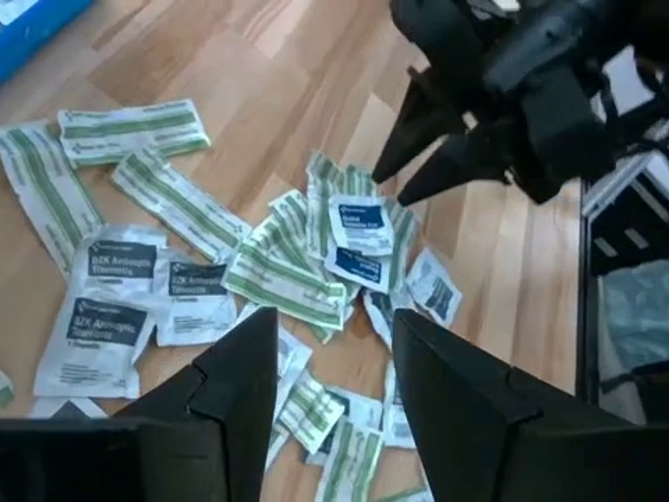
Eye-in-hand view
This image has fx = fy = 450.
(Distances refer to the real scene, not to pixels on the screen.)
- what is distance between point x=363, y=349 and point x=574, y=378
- 26 cm
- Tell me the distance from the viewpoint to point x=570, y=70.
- 27 cm
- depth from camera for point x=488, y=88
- 29 cm
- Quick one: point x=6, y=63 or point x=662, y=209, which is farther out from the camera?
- Point x=662, y=209
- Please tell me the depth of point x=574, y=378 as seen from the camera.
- 46 cm
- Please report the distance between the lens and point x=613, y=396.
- 208 cm
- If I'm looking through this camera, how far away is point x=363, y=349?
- 31 cm
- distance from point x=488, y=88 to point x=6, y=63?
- 27 cm
